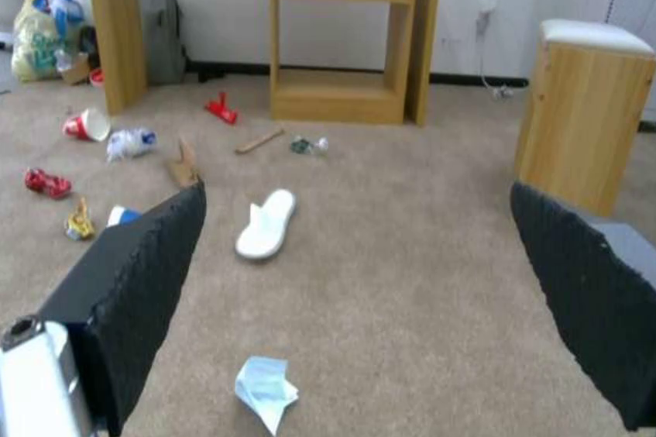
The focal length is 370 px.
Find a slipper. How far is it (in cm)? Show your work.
Location: (259, 241)
Opposite edges: (250, 217), (285, 231)
Size in the image = sqrt((285 - 250)^2 + (231 - 217)^2) = 38 px
Physical size: about 9.7 cm
Depth = focal length * physical size / size in the image = 370 * 9.7 / 38 = 94.4 cm
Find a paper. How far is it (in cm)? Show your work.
Location: (262, 388)
Opposite edges: (238, 374), (289, 404)
Size in the image = sqrt((289 - 238)^2 + (404 - 374)^2) = 59 px
Physical size: about 9.2 cm
Depth = focal length * physical size / size in the image = 370 * 9.2 / 59 = 57.7 cm
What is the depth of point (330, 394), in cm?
64.7
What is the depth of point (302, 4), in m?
2.080
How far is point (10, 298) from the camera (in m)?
0.765
